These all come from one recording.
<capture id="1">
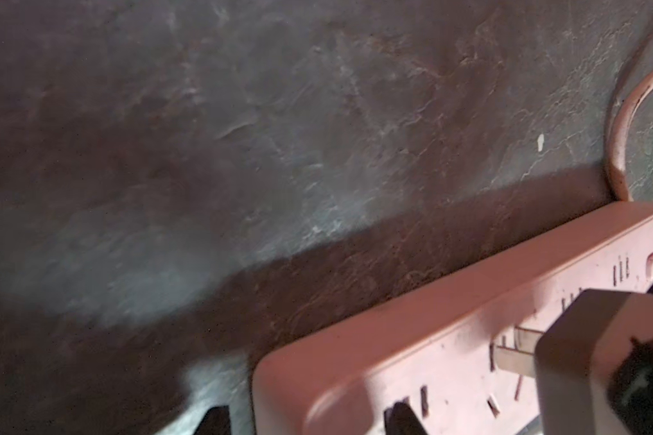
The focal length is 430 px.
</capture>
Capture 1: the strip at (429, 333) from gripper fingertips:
3.8 centimeters
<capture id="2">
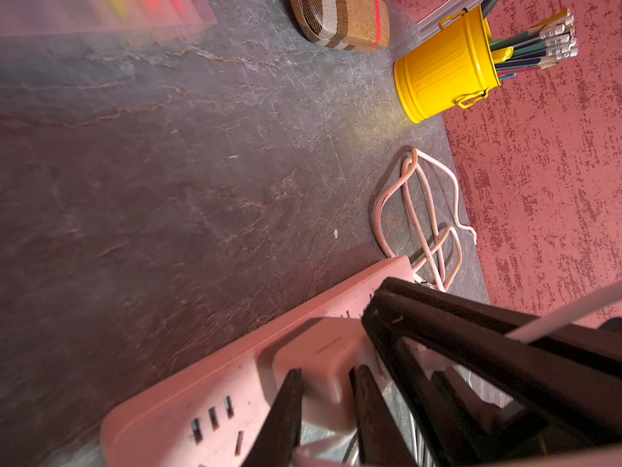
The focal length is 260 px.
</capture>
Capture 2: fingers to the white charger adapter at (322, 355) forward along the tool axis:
0.5 centimeters
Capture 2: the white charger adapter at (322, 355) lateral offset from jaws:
left by 0.2 centimeters
